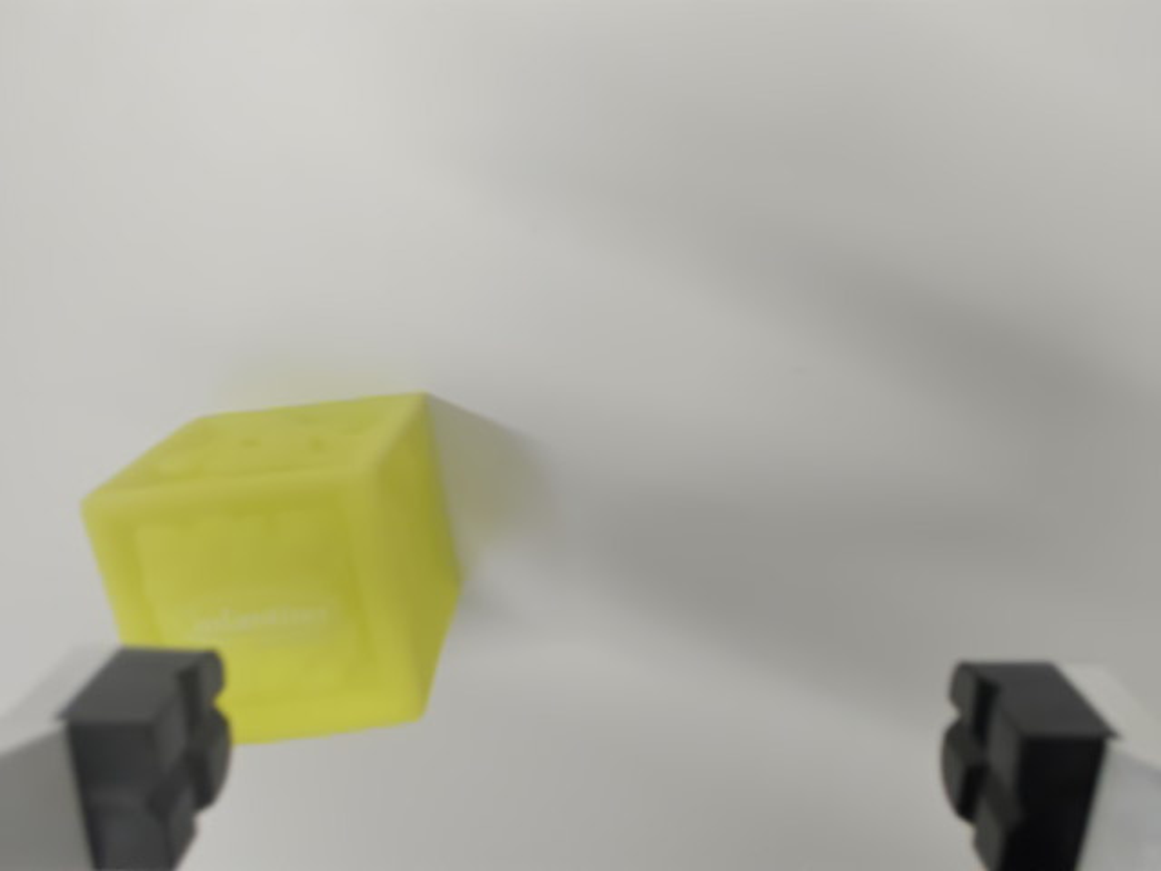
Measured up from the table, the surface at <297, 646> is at 5.1 centimeters.
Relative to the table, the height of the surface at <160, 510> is 4.9 centimeters.
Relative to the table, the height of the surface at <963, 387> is 0.0 centimeters.
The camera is 20.8 centimeters above the table.
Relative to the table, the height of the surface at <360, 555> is 5.0 centimeters.
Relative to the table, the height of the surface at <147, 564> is 5.0 centimeters.
